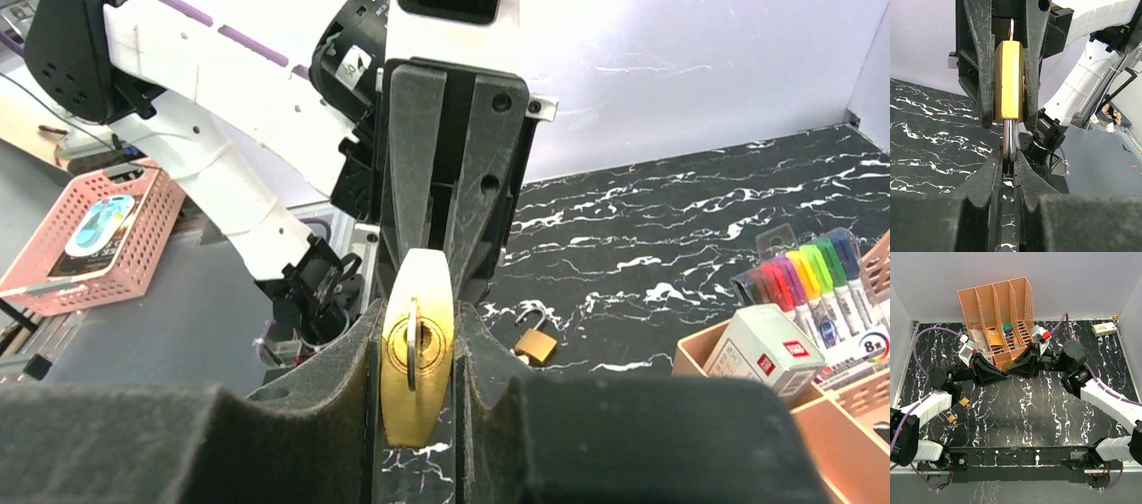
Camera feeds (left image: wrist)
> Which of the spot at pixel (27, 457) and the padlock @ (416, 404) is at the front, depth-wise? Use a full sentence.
In this photo, of the spot at pixel (27, 457) and the padlock @ (416, 404), the one closer to the camera is the spot at pixel (27, 457).
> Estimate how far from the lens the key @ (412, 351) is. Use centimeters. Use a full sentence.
In this image, the depth of the key @ (412, 351) is roughly 10.5 cm.
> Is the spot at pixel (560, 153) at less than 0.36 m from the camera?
No.
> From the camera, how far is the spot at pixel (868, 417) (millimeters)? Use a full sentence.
The spot at pixel (868, 417) lies at roughly 380 mm from the camera.
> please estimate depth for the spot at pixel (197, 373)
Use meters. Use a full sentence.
The distance between the lens and the spot at pixel (197, 373) is 0.600 m.
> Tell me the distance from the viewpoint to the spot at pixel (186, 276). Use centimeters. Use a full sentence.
The spot at pixel (186, 276) appears at a camera distance of 75.6 cm.
